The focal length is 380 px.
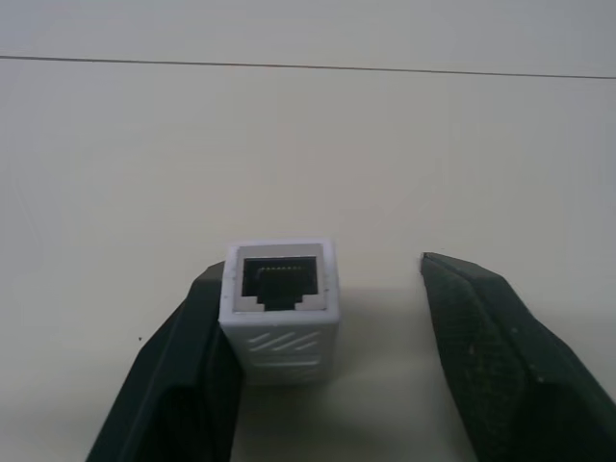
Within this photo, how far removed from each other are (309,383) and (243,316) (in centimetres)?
3.1

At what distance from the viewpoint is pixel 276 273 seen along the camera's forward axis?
0.236 ft

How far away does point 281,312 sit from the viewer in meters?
0.068

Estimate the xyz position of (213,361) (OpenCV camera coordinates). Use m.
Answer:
(-0.016, 0.022, 0.063)

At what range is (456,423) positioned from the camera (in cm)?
8.3

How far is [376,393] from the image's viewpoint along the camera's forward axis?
86 mm

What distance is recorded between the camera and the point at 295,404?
0.085m

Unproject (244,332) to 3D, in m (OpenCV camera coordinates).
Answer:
(-0.011, 0.018, 0.069)

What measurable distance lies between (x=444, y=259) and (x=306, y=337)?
37mm

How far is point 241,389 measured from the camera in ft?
0.253

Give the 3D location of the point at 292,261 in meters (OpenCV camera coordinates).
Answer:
(-0.003, 0.006, 0.074)

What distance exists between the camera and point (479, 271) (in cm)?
7.7

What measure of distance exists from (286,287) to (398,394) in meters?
0.039

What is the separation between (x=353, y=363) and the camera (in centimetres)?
8.9

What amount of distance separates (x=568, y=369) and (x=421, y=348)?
0.115ft

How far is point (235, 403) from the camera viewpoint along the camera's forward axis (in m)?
0.074

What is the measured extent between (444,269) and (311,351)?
0.111ft

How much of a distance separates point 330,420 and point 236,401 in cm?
2.3
